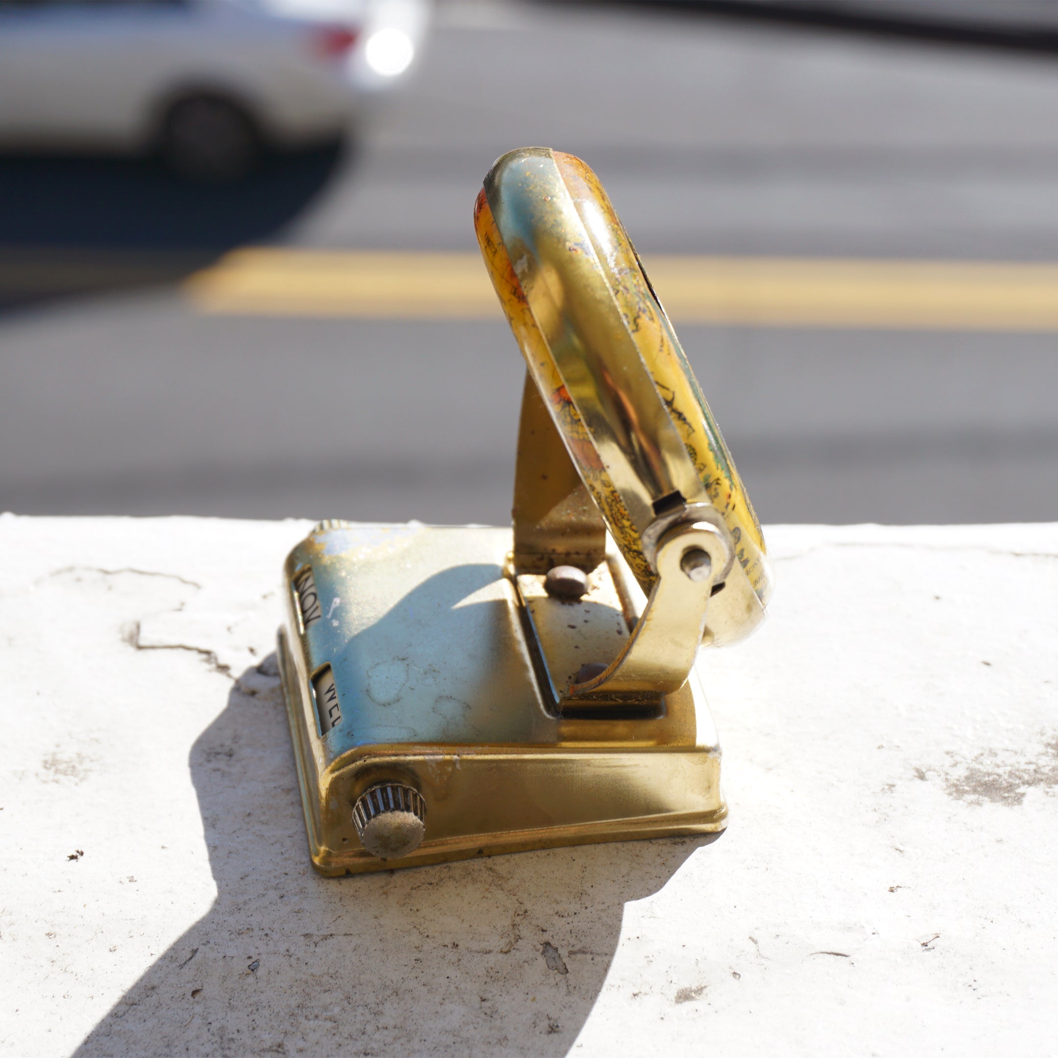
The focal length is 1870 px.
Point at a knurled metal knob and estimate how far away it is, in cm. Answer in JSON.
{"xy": [391, 820], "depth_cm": 24.2}
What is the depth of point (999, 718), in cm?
28.9
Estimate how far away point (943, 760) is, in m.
0.28
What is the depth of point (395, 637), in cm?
26.7
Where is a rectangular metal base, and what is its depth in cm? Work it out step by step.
Position in the image: (466, 707)
Edge pixels: (288, 612), (713, 830)
Apparent span = √((713 − 288)² + (830 − 612)²) = 478 px
Actual span ≈ 6.6 cm
Depth = focal length × actual span ÷ apparent span = 1870 × 6.6 ÷ 478 = 25.8 cm
